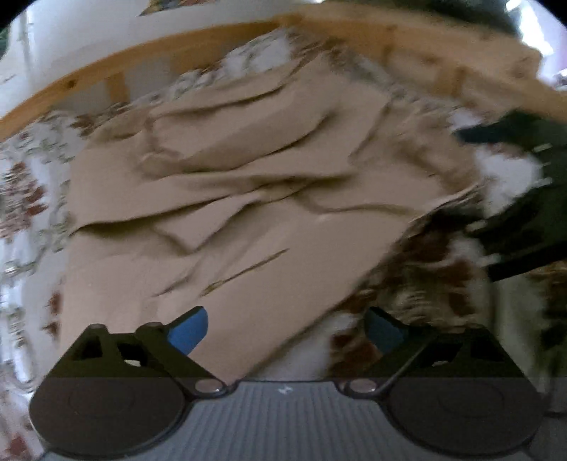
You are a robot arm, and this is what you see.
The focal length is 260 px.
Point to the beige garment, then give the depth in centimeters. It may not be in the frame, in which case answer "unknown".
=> 248,198, 27 centimeters
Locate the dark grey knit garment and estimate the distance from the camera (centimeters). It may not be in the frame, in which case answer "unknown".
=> unknown
